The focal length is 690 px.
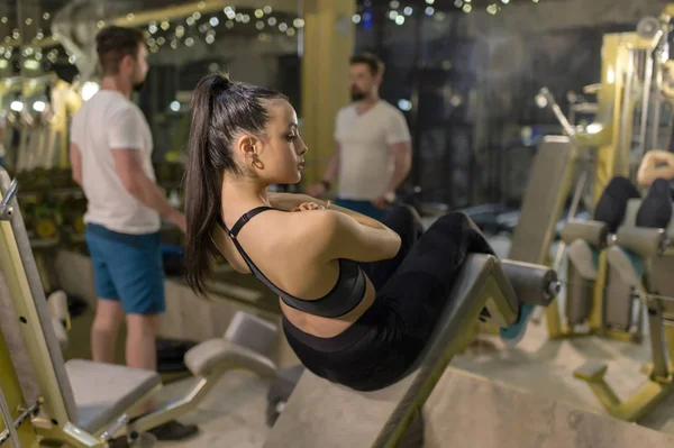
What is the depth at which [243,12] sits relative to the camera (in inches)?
177

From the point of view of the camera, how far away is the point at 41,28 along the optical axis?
165 inches

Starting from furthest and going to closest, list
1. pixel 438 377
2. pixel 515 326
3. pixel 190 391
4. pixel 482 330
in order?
pixel 482 330 → pixel 515 326 → pixel 190 391 → pixel 438 377

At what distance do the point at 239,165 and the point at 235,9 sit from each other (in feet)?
10.7

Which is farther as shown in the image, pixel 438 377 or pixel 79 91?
pixel 79 91

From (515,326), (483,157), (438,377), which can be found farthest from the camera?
(483,157)

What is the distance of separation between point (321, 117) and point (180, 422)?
2416mm

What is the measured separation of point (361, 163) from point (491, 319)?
149cm

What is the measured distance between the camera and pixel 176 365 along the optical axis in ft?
10.9

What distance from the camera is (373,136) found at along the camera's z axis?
3.29 metres

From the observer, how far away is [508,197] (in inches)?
152

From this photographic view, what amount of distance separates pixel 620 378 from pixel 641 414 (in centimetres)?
35

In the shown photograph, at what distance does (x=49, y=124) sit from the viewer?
429cm

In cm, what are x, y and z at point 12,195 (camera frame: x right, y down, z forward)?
(-72, -6, 153)

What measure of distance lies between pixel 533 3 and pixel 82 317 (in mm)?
3023

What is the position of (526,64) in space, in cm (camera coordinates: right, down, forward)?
(98, -83, 355)

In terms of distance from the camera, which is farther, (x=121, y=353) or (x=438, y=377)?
(x=121, y=353)

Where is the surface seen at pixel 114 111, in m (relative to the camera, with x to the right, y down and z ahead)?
(-0.82, -0.41, 2.53)

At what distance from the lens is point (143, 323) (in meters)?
2.66

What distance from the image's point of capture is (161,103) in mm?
4520

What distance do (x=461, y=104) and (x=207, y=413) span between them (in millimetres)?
2304

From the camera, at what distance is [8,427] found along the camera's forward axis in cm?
149
